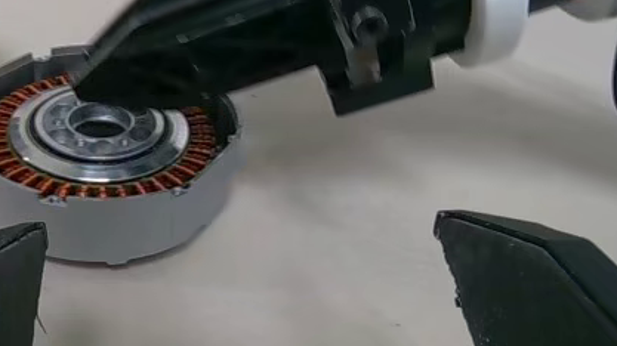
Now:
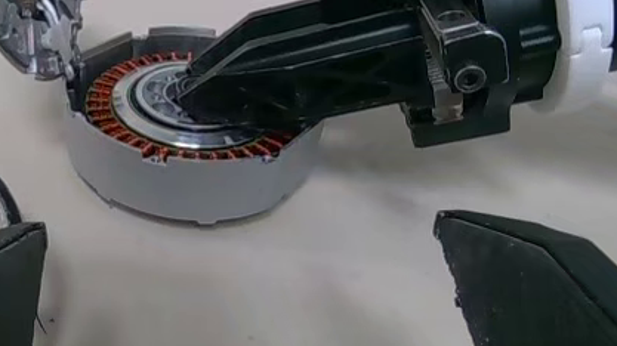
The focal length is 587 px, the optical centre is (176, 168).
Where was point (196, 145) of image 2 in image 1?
[103, 179]
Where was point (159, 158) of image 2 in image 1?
[58, 198]
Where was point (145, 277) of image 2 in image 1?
[51, 329]
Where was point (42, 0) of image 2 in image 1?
out of view
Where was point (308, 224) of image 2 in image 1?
[228, 253]
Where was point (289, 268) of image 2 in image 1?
[209, 305]
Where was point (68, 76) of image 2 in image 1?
out of view
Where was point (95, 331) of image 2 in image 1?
out of view
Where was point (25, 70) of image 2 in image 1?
out of view
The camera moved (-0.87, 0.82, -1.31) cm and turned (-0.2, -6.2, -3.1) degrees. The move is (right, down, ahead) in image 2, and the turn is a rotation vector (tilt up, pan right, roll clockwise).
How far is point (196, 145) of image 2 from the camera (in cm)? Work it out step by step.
Match in image 1: (103, 179)
Lens distortion: small
With the camera's turn undone = (103, 179) rotated by (0.2, 6.2, 3.1) degrees = (166, 175)
Disparity in x = 166 − 196 = -30 px
Pixels from centre = 166 − 176 = -10 px
Depth = (focal length × move right − pixels from centre × move ahead) / disparity = (587 × (-0.87) − (-10) × (-1.31)) / (-30) = (-510.69 − 13.1) / (-30) = -523.79 / (-30) = 17.5 cm
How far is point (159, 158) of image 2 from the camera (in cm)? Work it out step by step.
Match in image 1: (58, 198)
Lens distortion: small
With the camera's turn undone = (58, 198) rotated by (0.2, 6.2, 3.1) degrees = (122, 191)
Disparity in x = 122 − 159 = -37 px
Pixels from centre = 122 − 176 = -54 px
Depth = (focal length × move right − pixels from centre × move ahead) / disparity = (587 × (-0.87) − (-54) × (-1.31)) / (-37) = (-510.69 − 70.74) / (-37) = -581.43 / (-37) = 15.7 cm
